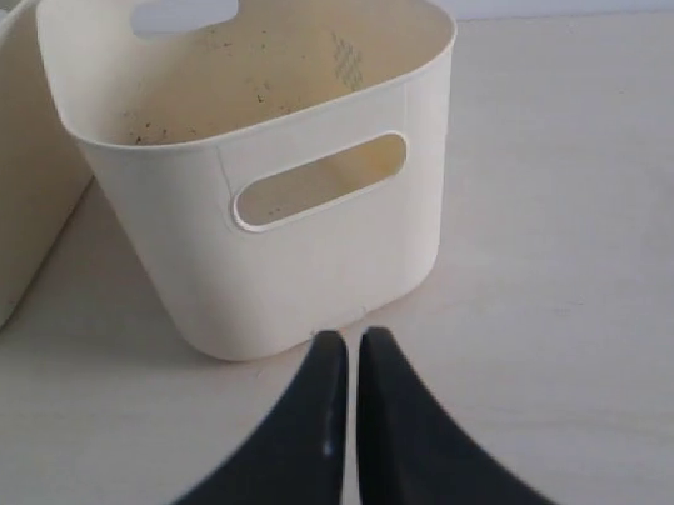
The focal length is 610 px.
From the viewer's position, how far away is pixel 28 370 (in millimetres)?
352

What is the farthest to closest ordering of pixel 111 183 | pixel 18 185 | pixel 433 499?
pixel 18 185, pixel 111 183, pixel 433 499

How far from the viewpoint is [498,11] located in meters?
0.63

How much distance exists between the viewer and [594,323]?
32.5cm

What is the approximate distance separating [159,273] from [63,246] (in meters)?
0.18

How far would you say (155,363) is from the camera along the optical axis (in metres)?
0.34

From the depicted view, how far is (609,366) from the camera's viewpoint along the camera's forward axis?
0.30 meters

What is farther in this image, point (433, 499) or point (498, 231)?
point (498, 231)

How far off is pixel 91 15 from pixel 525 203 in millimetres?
305

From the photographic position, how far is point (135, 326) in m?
0.36

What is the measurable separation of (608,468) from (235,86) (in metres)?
0.36

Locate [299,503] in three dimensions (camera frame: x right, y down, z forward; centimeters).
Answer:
(-0.4, 2.5, 6.5)

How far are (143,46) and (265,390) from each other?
255 mm

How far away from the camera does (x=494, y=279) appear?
0.36 metres

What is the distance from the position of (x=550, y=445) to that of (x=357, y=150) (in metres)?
0.26

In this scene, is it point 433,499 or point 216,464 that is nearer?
point 433,499

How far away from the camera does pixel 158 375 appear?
337mm

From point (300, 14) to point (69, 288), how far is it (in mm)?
243

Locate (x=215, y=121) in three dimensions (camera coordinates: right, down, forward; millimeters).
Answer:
(-95, -102, 480)

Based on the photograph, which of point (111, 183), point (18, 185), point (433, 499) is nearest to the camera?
point (433, 499)

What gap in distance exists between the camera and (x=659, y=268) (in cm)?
34.7

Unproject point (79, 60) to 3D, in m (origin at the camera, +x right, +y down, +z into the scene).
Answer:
(-0.160, -0.119, 0.383)
